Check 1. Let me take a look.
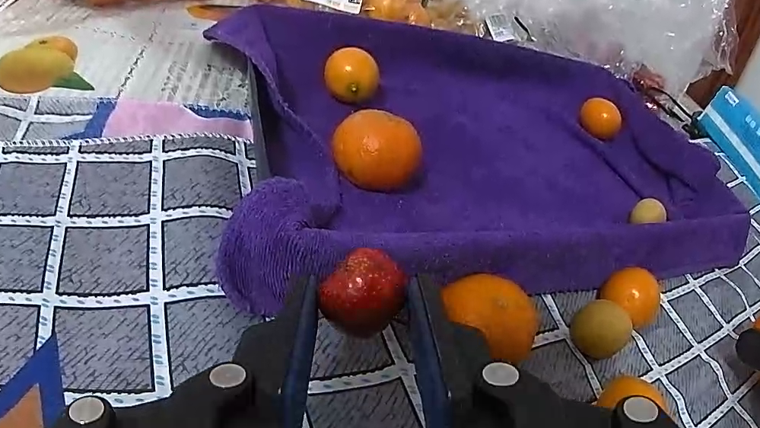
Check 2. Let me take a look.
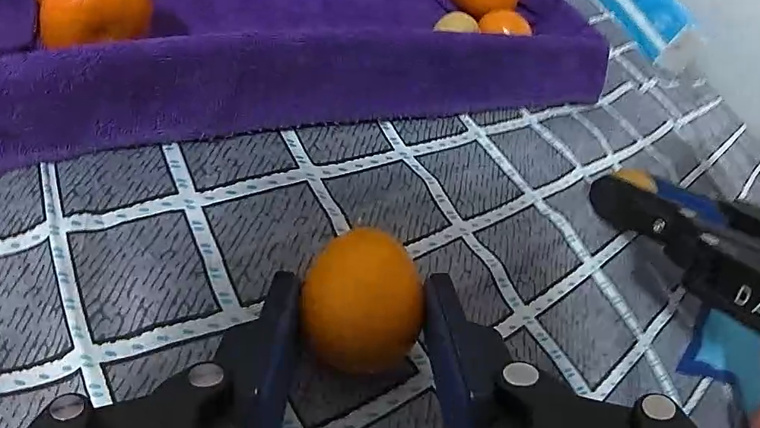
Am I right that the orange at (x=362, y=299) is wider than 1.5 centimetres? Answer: Yes.
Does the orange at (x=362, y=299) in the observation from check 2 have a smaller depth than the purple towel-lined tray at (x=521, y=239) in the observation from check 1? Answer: Yes.
